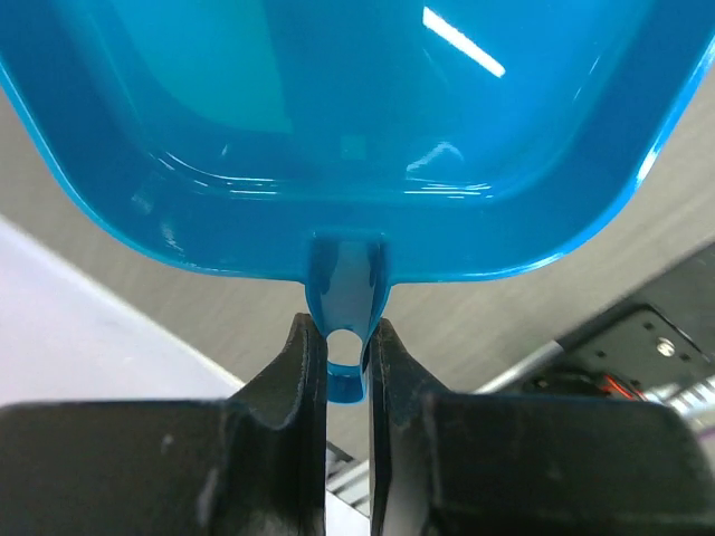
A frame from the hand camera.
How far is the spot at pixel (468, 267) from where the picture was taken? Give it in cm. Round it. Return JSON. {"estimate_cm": 10}
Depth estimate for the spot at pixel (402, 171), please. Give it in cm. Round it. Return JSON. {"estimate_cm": 11}
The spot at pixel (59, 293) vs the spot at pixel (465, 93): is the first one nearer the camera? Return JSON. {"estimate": false}
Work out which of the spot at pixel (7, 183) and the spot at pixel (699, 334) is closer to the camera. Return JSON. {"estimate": "spot at pixel (699, 334)"}
